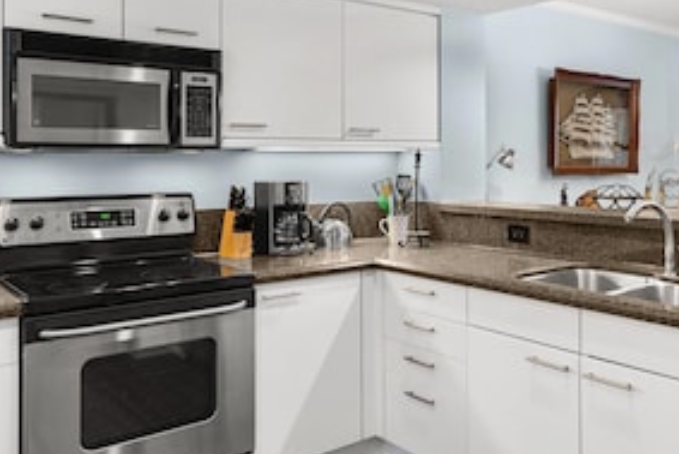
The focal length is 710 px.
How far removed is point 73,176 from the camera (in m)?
2.93

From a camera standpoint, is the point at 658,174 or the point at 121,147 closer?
the point at 121,147

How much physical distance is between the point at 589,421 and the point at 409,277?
3.03 ft

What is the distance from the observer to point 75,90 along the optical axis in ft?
8.39

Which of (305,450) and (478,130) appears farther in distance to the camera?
(478,130)

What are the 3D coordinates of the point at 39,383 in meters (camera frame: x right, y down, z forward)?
(-0.87, 0.45, 2.28)

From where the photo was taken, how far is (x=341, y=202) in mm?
3646

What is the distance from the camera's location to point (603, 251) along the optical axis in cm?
277

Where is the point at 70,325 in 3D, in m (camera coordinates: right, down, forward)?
(-0.80, 0.29, 2.31)

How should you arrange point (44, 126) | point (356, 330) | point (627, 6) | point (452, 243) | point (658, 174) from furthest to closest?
point (658, 174) > point (627, 6) > point (452, 243) > point (356, 330) > point (44, 126)

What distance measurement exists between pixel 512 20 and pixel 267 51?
220 cm

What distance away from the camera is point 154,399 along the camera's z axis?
250 cm

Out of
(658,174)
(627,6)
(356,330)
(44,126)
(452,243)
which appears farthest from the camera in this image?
(658,174)

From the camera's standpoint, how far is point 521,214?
3113 millimetres

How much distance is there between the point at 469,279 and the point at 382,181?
1322 millimetres

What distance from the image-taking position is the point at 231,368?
2.63 metres

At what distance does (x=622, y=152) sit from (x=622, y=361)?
12.3 feet

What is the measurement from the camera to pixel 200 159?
10.5 feet

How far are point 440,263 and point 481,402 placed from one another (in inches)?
22.8

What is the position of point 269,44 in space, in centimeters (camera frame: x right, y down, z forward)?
(-29, -78, 301)

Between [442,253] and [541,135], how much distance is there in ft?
6.77

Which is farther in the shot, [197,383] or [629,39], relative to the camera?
[629,39]

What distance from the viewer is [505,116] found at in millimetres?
4569
